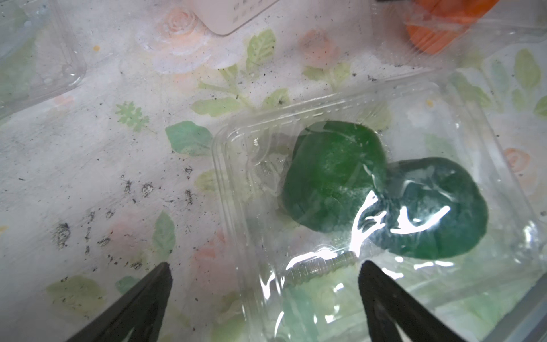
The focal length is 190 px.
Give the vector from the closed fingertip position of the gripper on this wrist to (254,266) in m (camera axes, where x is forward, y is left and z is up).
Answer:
(0.057, 0.011, -0.025)

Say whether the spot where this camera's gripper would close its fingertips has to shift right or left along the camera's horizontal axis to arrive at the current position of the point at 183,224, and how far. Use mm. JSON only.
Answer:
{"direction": "left", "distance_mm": 69}

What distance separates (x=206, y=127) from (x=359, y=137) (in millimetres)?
128

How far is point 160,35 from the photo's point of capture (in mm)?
197

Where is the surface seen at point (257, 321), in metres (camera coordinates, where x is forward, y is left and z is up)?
(0.144, 0.007, -0.110)

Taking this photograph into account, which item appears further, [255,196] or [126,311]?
[255,196]

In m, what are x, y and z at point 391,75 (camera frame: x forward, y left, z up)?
(0.197, -0.128, 0.086)

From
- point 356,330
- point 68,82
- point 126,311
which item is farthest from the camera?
point 68,82

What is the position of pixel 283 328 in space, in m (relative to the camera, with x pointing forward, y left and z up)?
(0.144, -0.012, -0.115)

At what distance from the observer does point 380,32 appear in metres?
0.208

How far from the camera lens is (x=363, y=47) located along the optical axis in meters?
0.203

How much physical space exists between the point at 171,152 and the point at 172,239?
69 mm

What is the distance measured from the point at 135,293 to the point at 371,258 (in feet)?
0.533

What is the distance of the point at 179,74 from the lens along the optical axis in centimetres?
18.8

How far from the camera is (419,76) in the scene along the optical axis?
0.198 metres

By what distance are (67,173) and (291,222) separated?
0.636 feet

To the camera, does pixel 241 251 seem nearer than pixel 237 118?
Yes

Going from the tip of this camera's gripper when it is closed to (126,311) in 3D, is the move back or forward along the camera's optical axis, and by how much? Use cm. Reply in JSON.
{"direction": "back", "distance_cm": 2.9}

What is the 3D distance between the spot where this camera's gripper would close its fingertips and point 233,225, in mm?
70

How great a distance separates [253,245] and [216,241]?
30 millimetres

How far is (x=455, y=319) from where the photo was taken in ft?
0.494

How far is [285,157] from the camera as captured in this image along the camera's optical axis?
0.173 metres

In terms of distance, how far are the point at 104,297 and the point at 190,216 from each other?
0.081 metres

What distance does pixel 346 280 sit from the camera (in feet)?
0.503

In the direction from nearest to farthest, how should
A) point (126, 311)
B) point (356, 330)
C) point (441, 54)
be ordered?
1. point (126, 311)
2. point (356, 330)
3. point (441, 54)

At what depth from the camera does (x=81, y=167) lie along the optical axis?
0.165 metres

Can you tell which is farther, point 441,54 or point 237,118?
point 441,54
